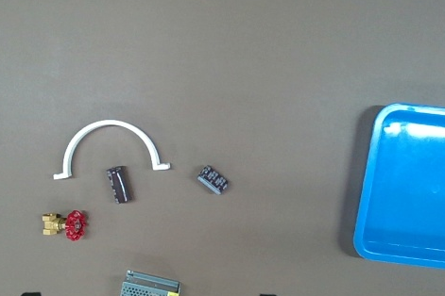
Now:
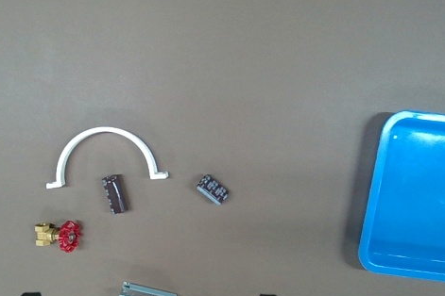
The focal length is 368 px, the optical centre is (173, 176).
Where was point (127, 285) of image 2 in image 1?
[130, 273]
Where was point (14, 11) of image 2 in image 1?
[24, 11]
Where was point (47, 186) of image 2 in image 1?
[54, 177]
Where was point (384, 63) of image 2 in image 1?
[376, 58]
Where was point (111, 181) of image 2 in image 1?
[116, 172]
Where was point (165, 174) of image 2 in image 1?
[167, 166]
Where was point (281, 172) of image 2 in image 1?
[278, 163]
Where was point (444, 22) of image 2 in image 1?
[433, 18]
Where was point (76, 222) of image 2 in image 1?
[81, 212]
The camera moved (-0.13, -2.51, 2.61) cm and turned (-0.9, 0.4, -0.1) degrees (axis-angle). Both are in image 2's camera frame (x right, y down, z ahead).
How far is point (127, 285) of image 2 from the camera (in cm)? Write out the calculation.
Match in image 1: (130, 273)
Lens distortion: small
Without the rotation = (130, 273) rotated by (0.9, -0.4, 0.1) degrees = (127, 267)
Parallax in y = 267 - 285 = -18 px
Pixels from centre = 267 - 176 = 91 px
Depth = (focal length · move down - pixels from centre · move ahead) / parallax = (368 · (-2.51) - 91 · 2.61) / (-18) = (-923.68 - 237.51) / (-18) = -1161.19 / (-18) = 64.5 cm
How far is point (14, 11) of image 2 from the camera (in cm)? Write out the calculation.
Match in image 1: (24, 11)
Lens distortion: small
Without the rotation = (24, 11) rotated by (0.9, -0.4, 0.1) degrees = (20, 3)
Parallax in y = 3 - 11 = -8 px, too small to triangulate
Depth by eye ≈ 58.8 cm
